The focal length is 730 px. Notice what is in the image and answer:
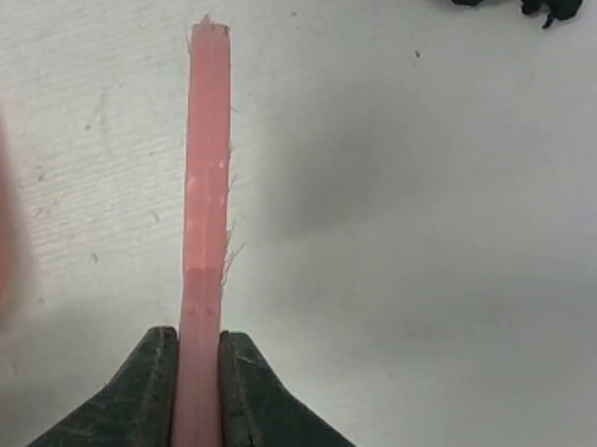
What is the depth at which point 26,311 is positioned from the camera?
37.0 cm

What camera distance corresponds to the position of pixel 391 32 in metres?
0.37

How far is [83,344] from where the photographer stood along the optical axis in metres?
0.37

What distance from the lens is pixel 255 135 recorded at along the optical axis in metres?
0.37

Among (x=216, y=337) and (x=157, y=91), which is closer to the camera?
(x=216, y=337)

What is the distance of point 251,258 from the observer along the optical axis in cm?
36.7

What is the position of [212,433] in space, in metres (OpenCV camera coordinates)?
(-0.014, 0.034, 0.114)

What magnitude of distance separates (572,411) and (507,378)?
3.4 centimetres

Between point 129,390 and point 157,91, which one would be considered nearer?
point 129,390

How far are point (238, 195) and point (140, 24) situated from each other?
101mm

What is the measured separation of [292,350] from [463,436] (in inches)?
3.70

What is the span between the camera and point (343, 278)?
0.37m

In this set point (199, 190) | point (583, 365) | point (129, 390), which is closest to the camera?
point (129, 390)

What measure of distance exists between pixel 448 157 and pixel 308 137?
0.07m

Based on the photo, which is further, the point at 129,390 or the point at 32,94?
the point at 32,94

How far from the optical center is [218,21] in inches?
14.47

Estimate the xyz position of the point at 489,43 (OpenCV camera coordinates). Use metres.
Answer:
(0.090, -0.087, 0.365)

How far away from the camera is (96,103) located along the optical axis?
0.37m

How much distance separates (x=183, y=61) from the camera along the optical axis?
1.207 feet

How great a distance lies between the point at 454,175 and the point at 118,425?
0.977 feet

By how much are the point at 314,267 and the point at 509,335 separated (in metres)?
0.10

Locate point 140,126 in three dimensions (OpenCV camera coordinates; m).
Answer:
(-0.081, -0.050, 0.368)

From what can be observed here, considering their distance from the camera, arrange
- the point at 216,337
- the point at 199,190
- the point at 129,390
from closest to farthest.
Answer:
the point at 129,390
the point at 216,337
the point at 199,190
